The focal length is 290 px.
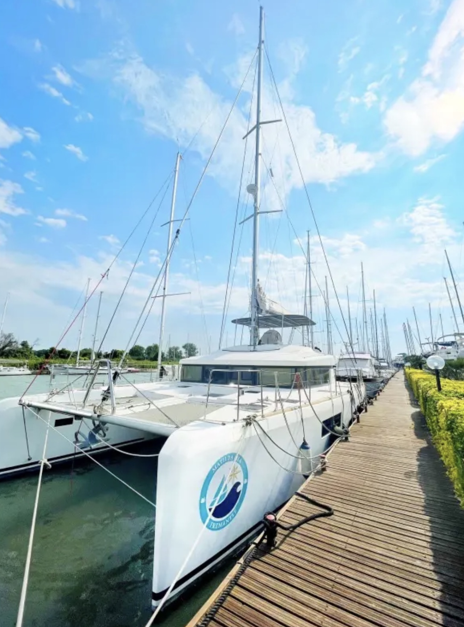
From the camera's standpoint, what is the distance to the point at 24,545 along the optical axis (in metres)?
4.42

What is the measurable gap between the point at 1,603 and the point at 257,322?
7.61 metres

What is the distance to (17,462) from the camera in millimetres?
6064

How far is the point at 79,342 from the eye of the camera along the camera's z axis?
103 ft

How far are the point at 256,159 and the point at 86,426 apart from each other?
9.25 m

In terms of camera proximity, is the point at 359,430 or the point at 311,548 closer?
the point at 311,548

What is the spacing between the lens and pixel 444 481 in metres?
5.11

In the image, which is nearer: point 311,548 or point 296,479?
point 311,548

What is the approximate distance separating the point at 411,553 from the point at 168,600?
2816 millimetres

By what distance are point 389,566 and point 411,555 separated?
38 centimetres

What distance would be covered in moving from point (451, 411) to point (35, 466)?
819 cm

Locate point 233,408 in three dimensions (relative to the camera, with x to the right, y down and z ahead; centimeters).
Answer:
(3, 172, 521)

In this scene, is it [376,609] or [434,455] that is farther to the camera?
[434,455]

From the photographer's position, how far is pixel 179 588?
333 centimetres

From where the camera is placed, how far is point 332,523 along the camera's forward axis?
3940mm

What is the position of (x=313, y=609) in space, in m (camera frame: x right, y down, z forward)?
(0.74, 2.69, 2.61)

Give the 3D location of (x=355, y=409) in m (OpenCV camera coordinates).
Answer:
(4.43, 3.49, 10.41)

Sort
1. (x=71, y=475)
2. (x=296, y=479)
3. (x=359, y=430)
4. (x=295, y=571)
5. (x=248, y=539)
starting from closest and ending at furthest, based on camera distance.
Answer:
(x=295, y=571) → (x=248, y=539) → (x=296, y=479) → (x=71, y=475) → (x=359, y=430)

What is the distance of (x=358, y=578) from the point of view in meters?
2.95

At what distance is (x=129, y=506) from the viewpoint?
18.9 feet

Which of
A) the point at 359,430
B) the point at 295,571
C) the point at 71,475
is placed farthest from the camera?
the point at 359,430

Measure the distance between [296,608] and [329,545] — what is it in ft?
3.42

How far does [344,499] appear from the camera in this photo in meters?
4.57
